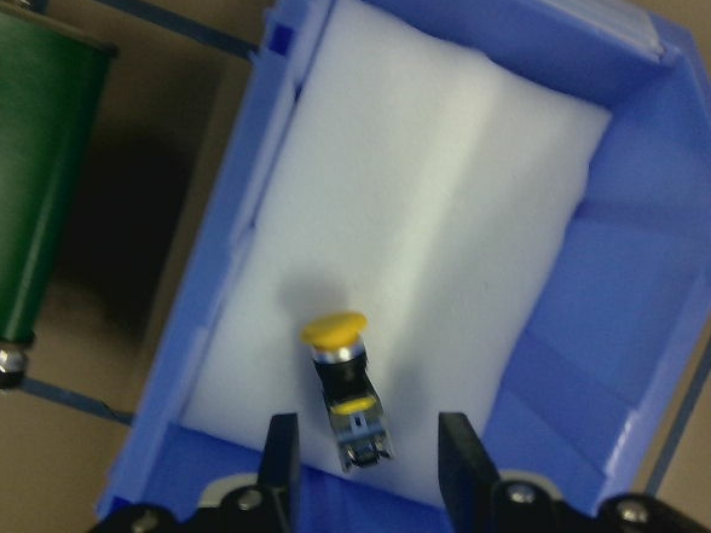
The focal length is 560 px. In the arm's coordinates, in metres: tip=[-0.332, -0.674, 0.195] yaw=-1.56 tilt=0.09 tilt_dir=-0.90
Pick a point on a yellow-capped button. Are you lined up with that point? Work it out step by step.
Yellow-capped button: at (333, 332)
Spot straight below the gripper: (330, 335)
Offset right in the picture: about 0.001 m
Offset up in the picture: about 0.001 m
Picture right, in the arm's axes = (cos(yaw), sin(yaw)) = (cos(-1.56), sin(-1.56)) = (0.011, -1.000)
Picture up, in the arm's axes = (-sin(yaw), cos(yaw)) = (1.000, 0.011)
Move = offset right * picture right + offset up * picture up = 0.001 * (0.011, -1.000) + 0.001 * (1.000, 0.011) = (0.001, -0.001) m
New position = tip + move = (-0.332, -0.674) + (0.001, -0.001) = (-0.331, -0.675) m
Distance to move = sqrt(0.001^2 + (-0.001)^2) = 0.001 m
Lined up (within 0.02 m)? 0.001 < 0.02, so yes
